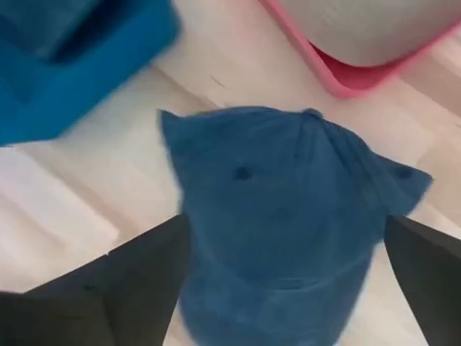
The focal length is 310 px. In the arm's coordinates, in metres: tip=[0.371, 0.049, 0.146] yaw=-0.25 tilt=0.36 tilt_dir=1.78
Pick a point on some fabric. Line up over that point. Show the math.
Fabric: at (294, 193)
Where the gripper would land: (300, 200)
Gap right in the image ~ -0.004 m
Gap up in the image ~ 0.004 m
Image right, in the arm's axes = (cos(yaw), sin(yaw)) = (cos(-0.25), sin(-0.25)) = (0.969, -0.247)
Image up, in the arm's axes = (-sin(yaw), cos(yaw)) = (0.247, 0.969)
Move = gap right * image right + gap up * image up = -0.004 * (0.969, -0.247) + 0.004 * (0.247, 0.969) = (-0.003, 0.005) m
New position = tip + move = (0.371, 0.049) + (-0.003, 0.005) = (0.368, 0.054) m
Distance to move = sqrt((-0.003)**2 + 0.005**2) = 0.006 m
Lined up already (within 0.02 m)? 0.006 < 0.02, so yes
